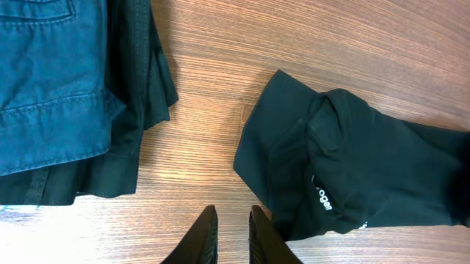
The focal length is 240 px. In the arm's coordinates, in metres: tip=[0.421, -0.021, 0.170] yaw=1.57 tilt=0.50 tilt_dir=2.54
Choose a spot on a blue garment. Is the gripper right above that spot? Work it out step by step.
Blue garment: at (59, 108)
Going straight down, the gripper lands at: (186, 154)
Offset right in the image: about -0.089 m
Offset up in the image: about 0.045 m
Image right, in the arm's axes = (cos(yaw), sin(yaw)) = (cos(1.57), sin(1.57)) = (0.001, 1.000)
Image up, in the arm's axes = (-sin(yaw), cos(yaw)) = (-1.000, 0.001)
Move = offset right * image right + offset up * image up = -0.089 * (0.001, 1.000) + 0.045 * (-1.000, 0.001) = (-0.045, -0.089) m
Goal = tip + move = (0.421, -0.021) + (-0.045, -0.089) = (0.376, -0.110) m
Length of the move = sqrt((-0.045)^2 + (-0.089)^2) = 0.100 m
Lined up (within 0.02 m)? 0.100 >= 0.02, so no
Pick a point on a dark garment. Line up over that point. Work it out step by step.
Dark garment: at (348, 169)
Going straight down, the gripper lands at: (186, 154)
Offset right in the image: about 0.211 m
Offset up in the image: about -0.024 m
Image right, in the arm's axes = (cos(yaw), sin(yaw)) = (cos(1.57), sin(1.57)) = (0.001, 1.000)
Image up, in the arm's axes = (-sin(yaw), cos(yaw)) = (-1.000, 0.001)
Move = offset right * image right + offset up * image up = 0.211 * (0.001, 1.000) + (-0.024) * (-1.000, 0.001) = (0.024, 0.211) m
Goal = tip + move = (0.421, -0.021) + (0.024, 0.211) = (0.445, 0.190) m
Length of the move = sqrt(0.024^2 + 0.211^2) = 0.212 m
Lined up before the move (within 0.02 m)? 0.212 >= 0.02, so no
